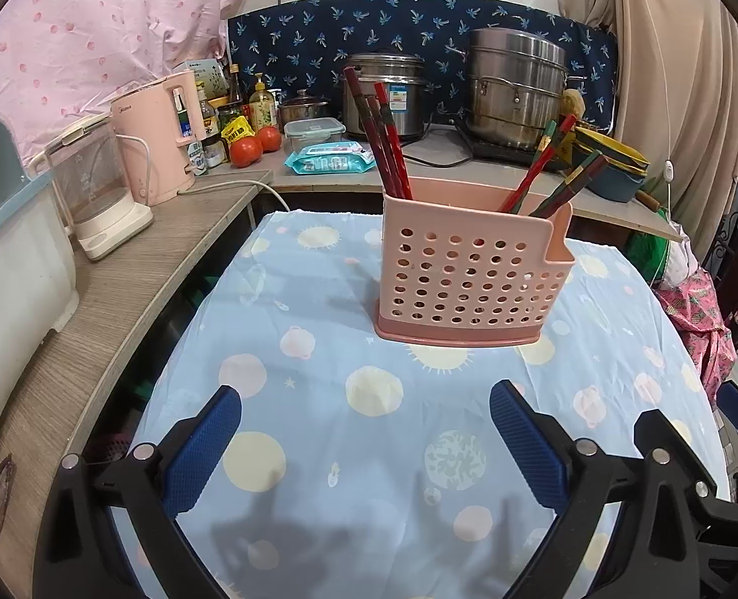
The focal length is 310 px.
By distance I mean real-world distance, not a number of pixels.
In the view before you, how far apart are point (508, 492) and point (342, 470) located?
5.18 inches

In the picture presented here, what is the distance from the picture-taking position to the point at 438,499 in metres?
0.19

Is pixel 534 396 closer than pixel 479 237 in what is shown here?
No

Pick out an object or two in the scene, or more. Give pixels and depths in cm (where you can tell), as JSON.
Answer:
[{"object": "glass kettle", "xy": [97, 190]}, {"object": "pink perforated utensil holder", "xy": [468, 270], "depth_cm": 24.6}, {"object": "pink kettle", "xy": [162, 135], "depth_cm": 41.2}, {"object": "blue planet-print tablecloth", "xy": [363, 395], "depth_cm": 25.4}, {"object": "wooden counter", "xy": [112, 295], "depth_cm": 28.3}]

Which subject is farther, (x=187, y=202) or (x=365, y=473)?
(x=187, y=202)

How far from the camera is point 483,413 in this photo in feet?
0.79

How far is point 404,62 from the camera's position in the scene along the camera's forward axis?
625 mm

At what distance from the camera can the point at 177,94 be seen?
15.72 inches

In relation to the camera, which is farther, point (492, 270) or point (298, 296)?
point (298, 296)

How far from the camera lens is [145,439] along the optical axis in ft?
0.67

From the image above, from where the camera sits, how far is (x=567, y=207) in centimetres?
24.7

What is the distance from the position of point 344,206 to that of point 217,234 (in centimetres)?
27.1

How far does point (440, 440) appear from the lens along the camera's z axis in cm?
22.5

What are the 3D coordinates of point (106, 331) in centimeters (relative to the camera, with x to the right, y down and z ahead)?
(-28.2, 3.6, 24.0)

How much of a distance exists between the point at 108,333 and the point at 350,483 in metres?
0.28

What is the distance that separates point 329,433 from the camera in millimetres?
229

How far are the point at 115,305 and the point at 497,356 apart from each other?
0.43 metres

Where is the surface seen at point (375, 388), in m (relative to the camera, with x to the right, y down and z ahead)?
(0.006, 0.077, 0.259)
